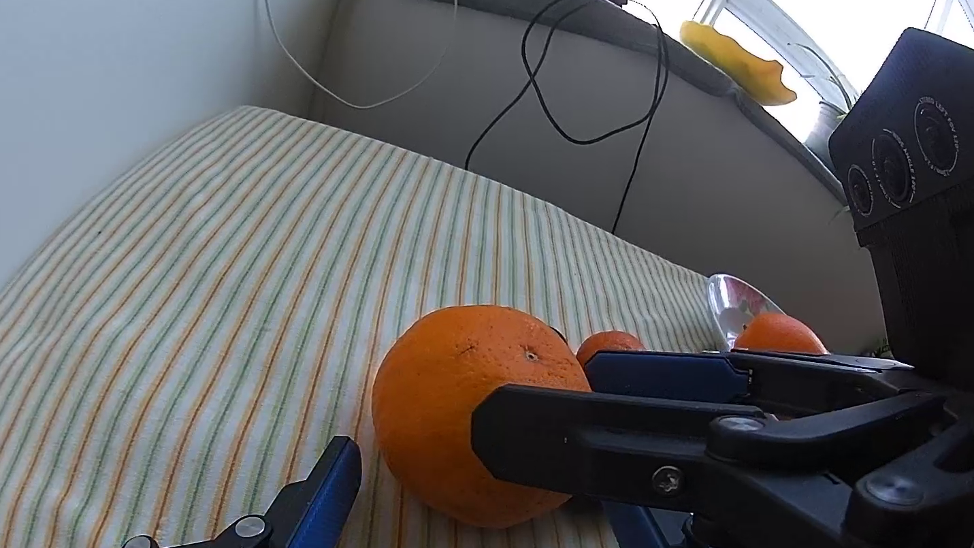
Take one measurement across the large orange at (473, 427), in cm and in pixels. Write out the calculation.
Real size: about 6.3 cm
Endpoints: (455, 518), (497, 306)
Size in the image = sqrt((497 - 455)^2 + (518 - 306)^2) = 216 px
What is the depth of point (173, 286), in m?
0.140
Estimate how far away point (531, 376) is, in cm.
11.1
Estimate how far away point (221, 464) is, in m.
0.108
